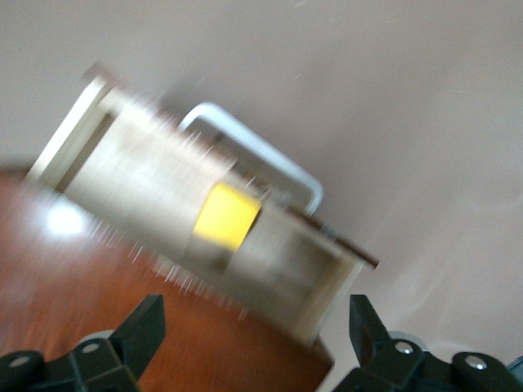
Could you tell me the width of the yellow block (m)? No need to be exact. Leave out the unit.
0.05
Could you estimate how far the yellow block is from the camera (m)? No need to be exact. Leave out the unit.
0.33
